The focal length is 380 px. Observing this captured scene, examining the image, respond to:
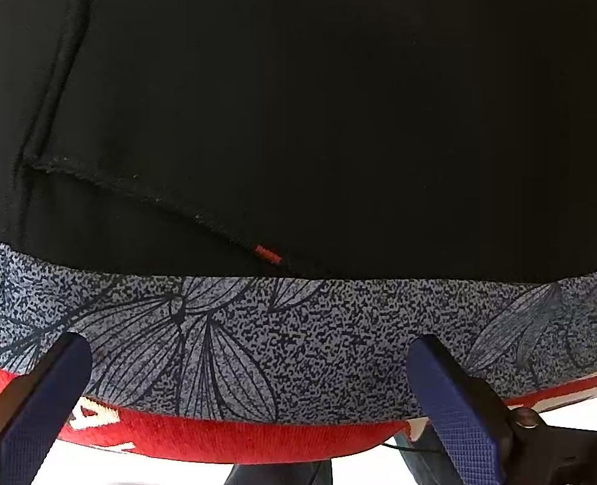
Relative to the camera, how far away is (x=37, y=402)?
0.073 metres

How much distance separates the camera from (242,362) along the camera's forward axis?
20.4 centimetres

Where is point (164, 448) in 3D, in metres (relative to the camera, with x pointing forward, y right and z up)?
(0.292, -0.114, -0.189)

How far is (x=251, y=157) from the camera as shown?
0.637 feet

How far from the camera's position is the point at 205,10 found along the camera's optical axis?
6.77 inches

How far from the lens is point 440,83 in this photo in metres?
0.208

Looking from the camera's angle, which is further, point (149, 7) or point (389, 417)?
point (389, 417)

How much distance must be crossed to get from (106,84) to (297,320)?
0.166 meters

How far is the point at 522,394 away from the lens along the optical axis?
244 mm

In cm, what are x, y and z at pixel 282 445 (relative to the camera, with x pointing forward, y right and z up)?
(30.1, -0.9, -17.9)

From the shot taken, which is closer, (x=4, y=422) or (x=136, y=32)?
(x=4, y=422)

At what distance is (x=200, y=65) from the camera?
178 mm

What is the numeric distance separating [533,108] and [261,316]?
0.229m

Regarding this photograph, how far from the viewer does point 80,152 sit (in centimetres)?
16.9

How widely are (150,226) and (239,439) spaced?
0.676 ft

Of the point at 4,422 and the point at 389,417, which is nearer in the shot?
the point at 4,422

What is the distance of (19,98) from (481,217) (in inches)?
11.05

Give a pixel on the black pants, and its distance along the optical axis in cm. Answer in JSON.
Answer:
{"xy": [336, 101], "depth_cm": 19.9}
